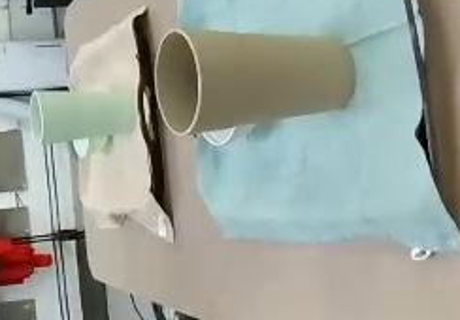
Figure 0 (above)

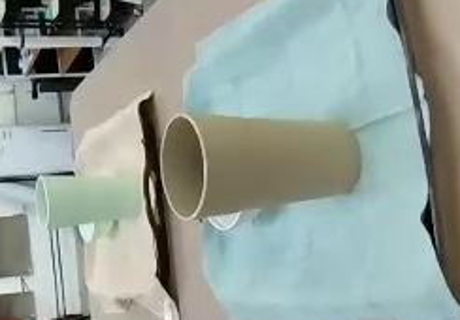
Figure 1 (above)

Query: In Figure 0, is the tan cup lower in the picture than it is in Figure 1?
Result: no
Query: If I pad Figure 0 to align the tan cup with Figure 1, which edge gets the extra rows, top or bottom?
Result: top
